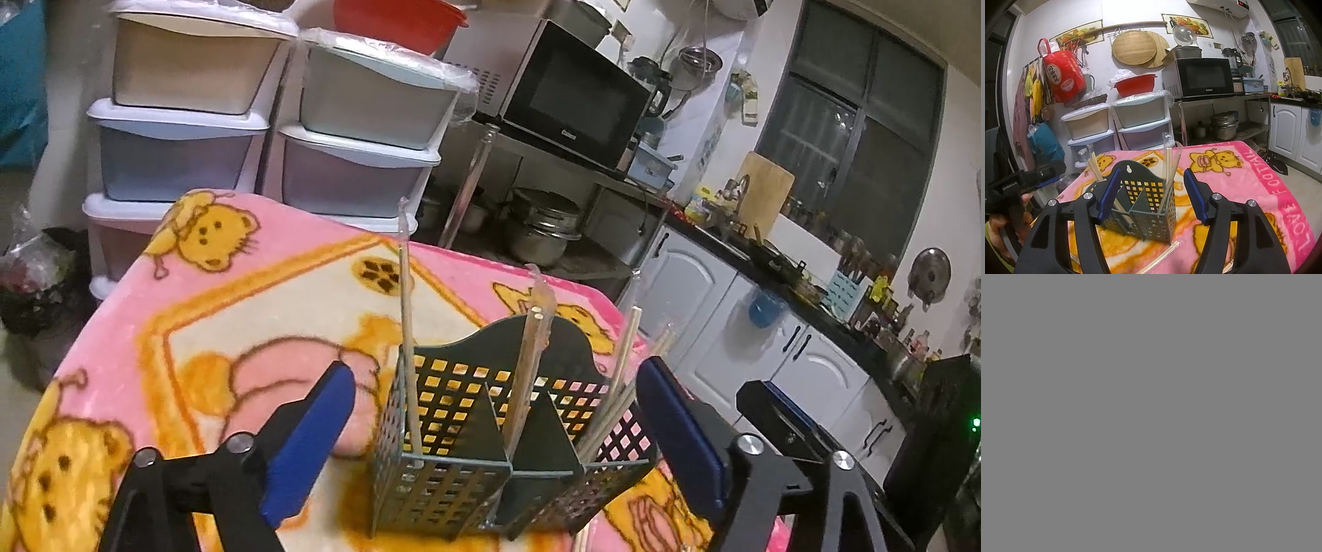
farther target (the dark green perforated utensil holder near x=1154, y=219, the pink bear-print blanket near x=1227, y=179) = pink bear-print blanket
larger camera distance the spot at x=1256, y=92 or the spot at x=1218, y=192 = spot at x=1256, y=92
camera distance difference the spot at x=1105, y=35 vs the spot at x=1219, y=205 (m) = 0.778
